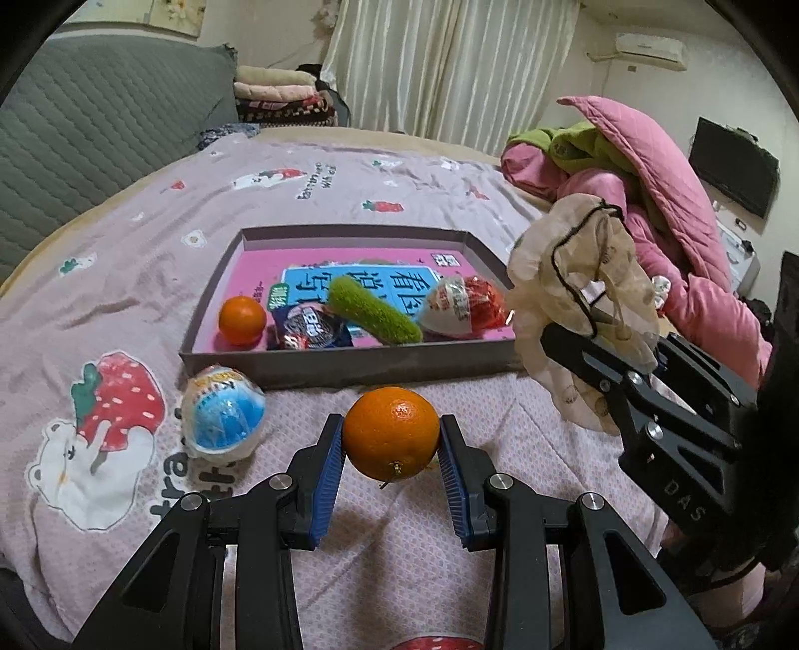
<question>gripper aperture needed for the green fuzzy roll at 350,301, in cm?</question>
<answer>2.2 centimeters</answer>
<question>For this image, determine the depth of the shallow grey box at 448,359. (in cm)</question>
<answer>22.1 centimeters</answer>
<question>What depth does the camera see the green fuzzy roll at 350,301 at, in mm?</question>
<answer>198 millimeters</answer>
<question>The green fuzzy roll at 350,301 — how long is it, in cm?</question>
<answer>7.0 centimeters</answer>
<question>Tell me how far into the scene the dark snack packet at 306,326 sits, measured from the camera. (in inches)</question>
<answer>8.2 inches</answer>
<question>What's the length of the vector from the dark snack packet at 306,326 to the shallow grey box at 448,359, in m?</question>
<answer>0.104 meters</answer>
